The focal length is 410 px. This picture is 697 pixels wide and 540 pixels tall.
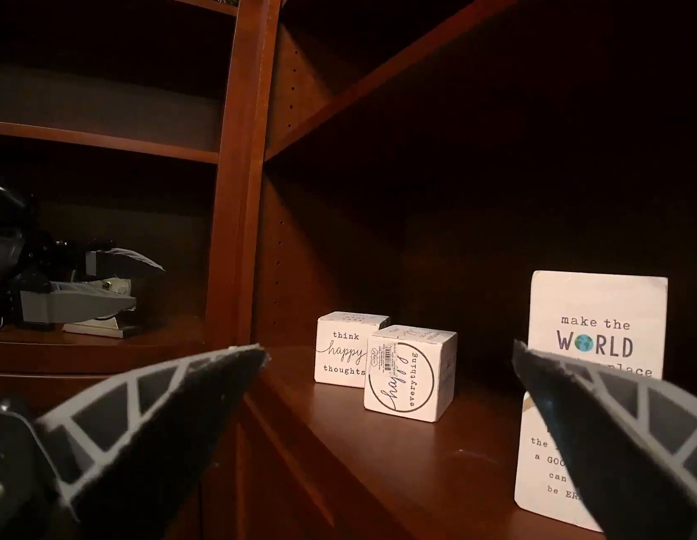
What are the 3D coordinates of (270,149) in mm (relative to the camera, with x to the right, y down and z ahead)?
(-117, -178, 597)

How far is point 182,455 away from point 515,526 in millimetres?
220

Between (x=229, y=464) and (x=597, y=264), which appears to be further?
(x=229, y=464)

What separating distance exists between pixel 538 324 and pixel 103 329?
2.241 ft

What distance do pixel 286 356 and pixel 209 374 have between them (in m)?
0.538

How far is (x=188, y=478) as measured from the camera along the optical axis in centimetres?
8.3

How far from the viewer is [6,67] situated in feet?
2.353

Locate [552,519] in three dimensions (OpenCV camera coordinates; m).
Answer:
(0.120, 0.152, 0.223)

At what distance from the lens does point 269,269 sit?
659 mm

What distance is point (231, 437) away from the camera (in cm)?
63.6

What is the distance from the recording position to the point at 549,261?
47.6 centimetres

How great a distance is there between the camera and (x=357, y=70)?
0.699 meters

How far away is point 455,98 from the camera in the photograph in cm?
31.4

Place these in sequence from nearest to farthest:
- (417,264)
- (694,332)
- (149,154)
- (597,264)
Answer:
(694,332)
(597,264)
(149,154)
(417,264)

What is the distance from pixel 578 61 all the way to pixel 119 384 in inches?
11.38

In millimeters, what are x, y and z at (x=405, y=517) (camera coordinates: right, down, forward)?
(31, 144, 228)

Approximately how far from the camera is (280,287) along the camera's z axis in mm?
669

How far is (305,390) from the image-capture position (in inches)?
18.05

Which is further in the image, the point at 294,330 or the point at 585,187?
the point at 294,330

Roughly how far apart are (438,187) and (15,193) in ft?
1.865

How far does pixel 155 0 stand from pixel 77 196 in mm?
404

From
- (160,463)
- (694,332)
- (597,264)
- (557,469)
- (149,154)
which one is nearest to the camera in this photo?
(160,463)
